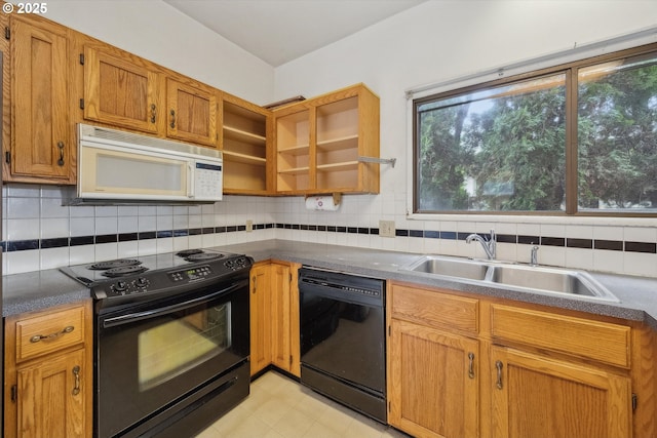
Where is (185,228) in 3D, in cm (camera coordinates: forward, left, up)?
(212, 111, -7)

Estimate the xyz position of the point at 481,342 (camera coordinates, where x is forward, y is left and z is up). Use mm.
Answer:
(1273, -713, -572)

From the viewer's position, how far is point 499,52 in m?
1.73

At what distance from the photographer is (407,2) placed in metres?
2.00

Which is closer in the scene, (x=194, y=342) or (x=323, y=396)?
(x=194, y=342)

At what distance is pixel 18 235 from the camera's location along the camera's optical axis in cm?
143

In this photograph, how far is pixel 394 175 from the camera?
2.14 m

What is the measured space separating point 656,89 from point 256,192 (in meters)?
2.50

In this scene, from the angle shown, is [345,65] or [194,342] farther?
[345,65]

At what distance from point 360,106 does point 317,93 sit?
2.48 feet

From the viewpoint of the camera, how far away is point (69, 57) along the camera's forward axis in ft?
4.45

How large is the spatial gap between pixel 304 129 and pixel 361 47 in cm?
84

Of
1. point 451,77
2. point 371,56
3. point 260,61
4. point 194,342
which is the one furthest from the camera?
point 260,61

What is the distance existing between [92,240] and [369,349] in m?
1.79

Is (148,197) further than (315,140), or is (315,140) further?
(315,140)

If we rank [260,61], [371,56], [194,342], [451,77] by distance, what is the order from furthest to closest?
[260,61]
[371,56]
[451,77]
[194,342]

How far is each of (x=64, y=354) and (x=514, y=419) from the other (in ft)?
6.35

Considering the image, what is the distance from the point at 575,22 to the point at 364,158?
1.36m

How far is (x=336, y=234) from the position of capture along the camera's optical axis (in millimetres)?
2457

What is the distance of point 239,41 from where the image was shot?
2441mm

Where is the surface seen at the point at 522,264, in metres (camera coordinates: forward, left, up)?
(1.64, -1.15, -0.27)

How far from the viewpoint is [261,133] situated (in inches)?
102

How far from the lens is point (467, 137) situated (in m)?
1.94
